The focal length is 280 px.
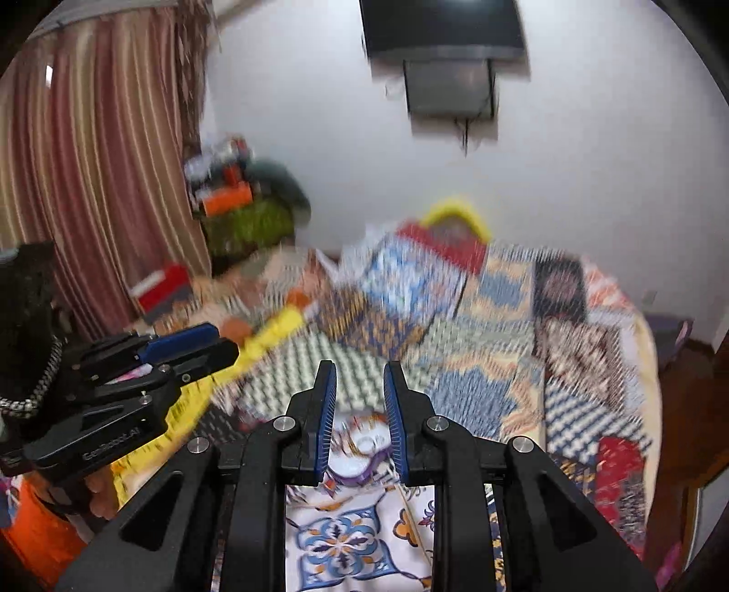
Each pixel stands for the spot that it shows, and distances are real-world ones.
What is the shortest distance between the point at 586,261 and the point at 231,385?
0.874 meters

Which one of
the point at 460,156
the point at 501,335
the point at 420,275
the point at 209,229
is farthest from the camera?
the point at 209,229

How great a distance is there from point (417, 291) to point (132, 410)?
21.67 inches

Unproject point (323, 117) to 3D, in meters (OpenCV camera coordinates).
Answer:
(-0.175, -1.010, 1.305)

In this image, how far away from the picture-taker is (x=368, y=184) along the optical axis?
1432 mm

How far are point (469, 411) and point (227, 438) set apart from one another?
345 millimetres

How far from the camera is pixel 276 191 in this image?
1526 millimetres

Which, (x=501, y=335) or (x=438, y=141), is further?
(x=438, y=141)

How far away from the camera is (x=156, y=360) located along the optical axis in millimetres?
140

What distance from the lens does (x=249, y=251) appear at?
127.0 cm

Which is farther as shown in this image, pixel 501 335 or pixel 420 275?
pixel 420 275

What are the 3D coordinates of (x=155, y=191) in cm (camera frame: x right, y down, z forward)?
(-124.2, -68.3, 133.3)

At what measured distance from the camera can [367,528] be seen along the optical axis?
0.661ft

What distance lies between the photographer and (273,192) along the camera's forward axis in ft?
5.032

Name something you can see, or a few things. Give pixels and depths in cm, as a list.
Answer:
- patchwork quilt [492,346]: 41.1 cm

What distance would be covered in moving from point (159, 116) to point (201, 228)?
2.807 feet

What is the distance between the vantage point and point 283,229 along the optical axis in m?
1.717

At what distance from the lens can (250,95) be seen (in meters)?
1.384
